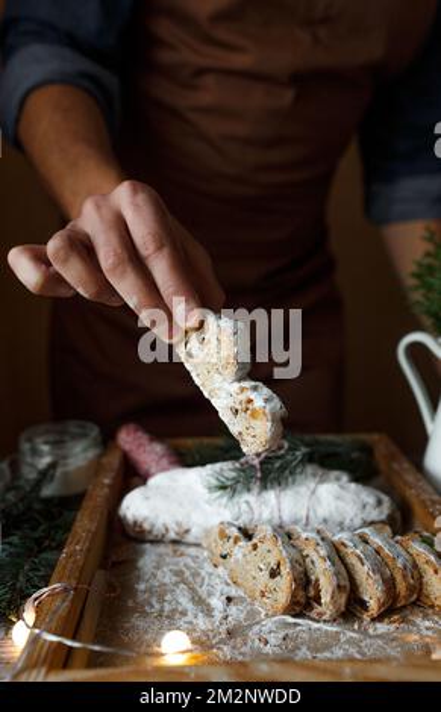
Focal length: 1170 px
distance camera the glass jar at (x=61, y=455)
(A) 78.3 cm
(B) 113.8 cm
B
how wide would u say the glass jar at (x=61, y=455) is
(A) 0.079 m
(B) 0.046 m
A
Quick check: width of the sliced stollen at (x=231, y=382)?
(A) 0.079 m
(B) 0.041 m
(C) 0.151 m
B
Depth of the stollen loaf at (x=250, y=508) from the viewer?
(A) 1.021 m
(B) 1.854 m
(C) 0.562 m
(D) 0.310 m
A
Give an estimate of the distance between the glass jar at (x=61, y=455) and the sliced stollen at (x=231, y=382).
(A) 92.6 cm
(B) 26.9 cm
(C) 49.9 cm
B
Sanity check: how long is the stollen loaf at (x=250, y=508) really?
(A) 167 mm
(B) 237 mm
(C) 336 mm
B
